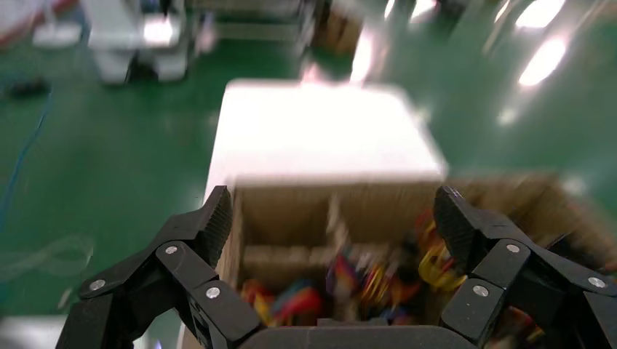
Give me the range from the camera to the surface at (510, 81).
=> The camera's distance to the surface at (510, 81) comes out to 268cm.
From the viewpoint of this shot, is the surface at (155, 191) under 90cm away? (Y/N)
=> N
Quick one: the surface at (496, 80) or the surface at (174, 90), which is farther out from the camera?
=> When the surface at (174, 90) and the surface at (496, 80) are compared by camera distance, the farther is the surface at (496, 80).
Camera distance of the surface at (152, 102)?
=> The camera's distance to the surface at (152, 102) comes out to 199cm.
